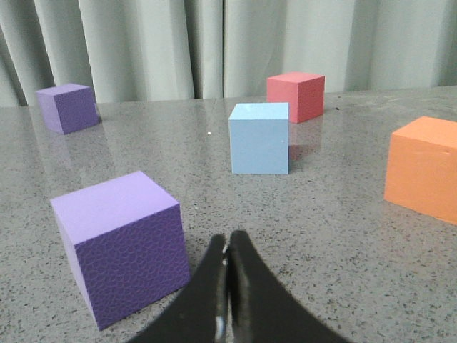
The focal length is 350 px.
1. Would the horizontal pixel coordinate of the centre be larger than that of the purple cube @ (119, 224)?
yes
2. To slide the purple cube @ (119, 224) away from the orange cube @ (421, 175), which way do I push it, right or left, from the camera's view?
left
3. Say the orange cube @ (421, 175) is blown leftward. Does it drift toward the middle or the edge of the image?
the middle
